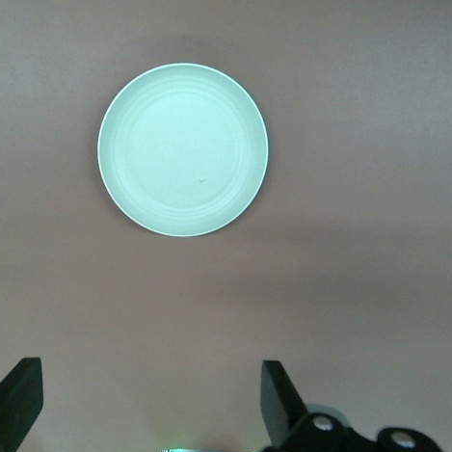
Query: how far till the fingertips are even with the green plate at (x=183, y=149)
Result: 14.2in
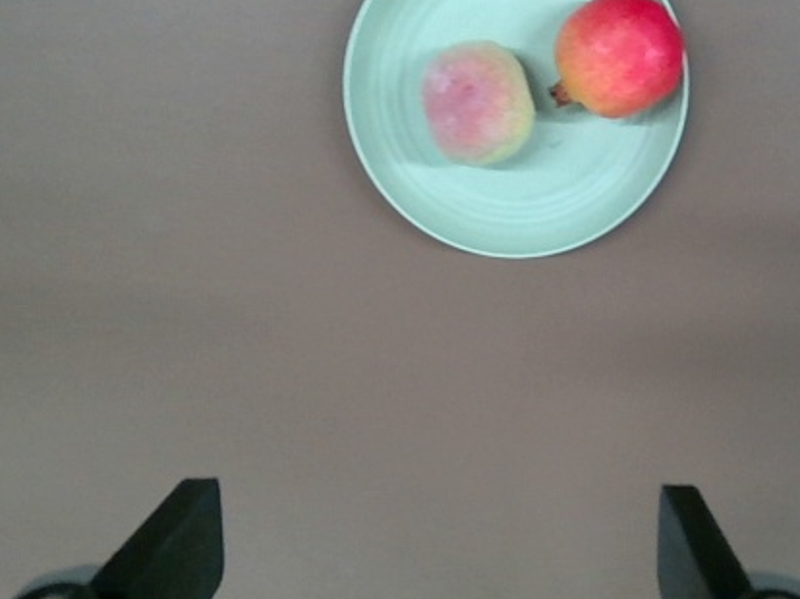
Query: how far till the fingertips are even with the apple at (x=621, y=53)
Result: 11.6in
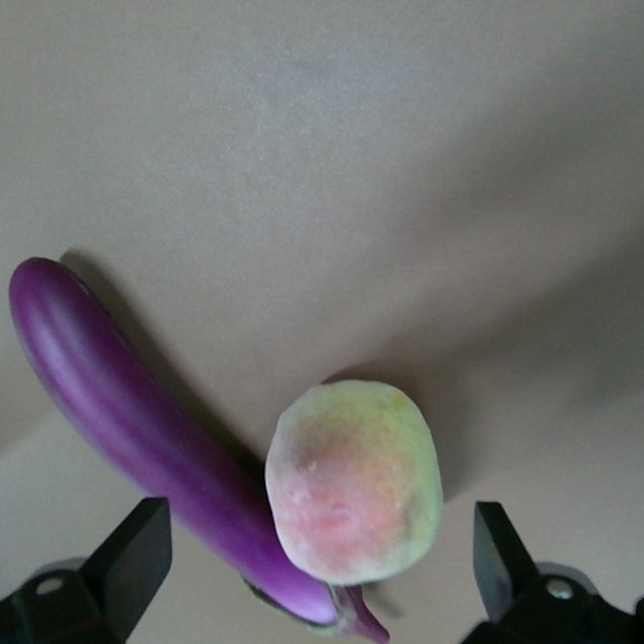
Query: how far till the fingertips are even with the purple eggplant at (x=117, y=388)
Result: 2.0in
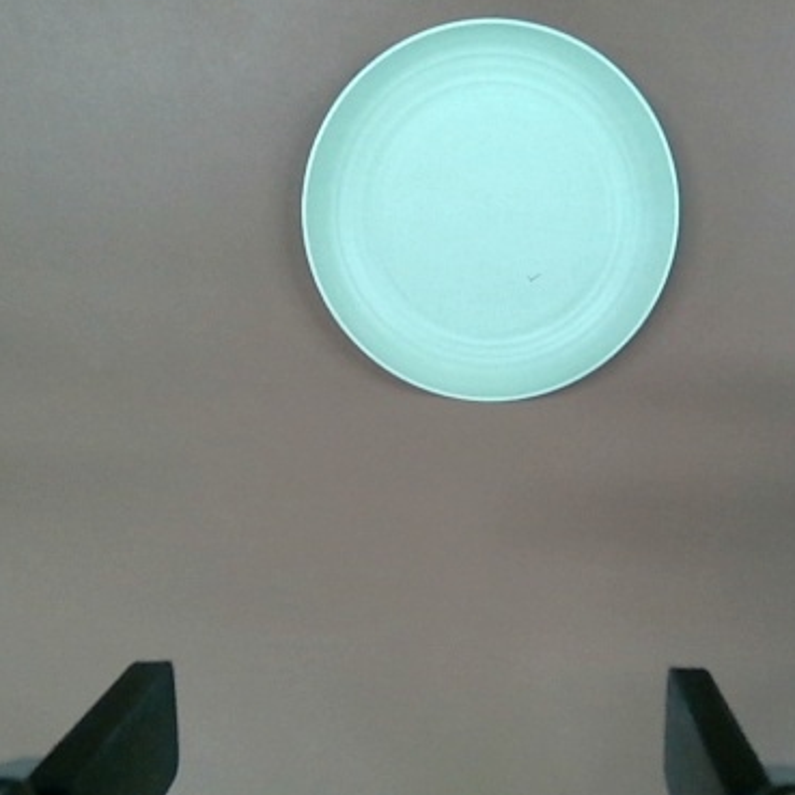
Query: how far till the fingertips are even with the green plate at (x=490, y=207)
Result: 14.4in
